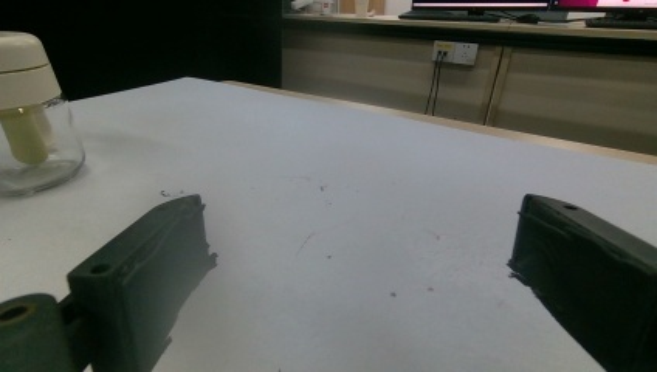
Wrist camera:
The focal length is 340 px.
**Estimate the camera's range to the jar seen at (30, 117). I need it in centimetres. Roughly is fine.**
Estimated at 25cm.

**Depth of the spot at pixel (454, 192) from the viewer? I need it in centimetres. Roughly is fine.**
I'd estimate 28cm.

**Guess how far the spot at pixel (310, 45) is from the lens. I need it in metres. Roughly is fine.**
Looks like 1.68m.

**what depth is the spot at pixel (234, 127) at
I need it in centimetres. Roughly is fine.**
It's about 41cm away.

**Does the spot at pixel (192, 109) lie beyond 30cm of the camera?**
yes

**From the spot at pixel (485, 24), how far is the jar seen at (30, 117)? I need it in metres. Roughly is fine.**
About 1.44m.

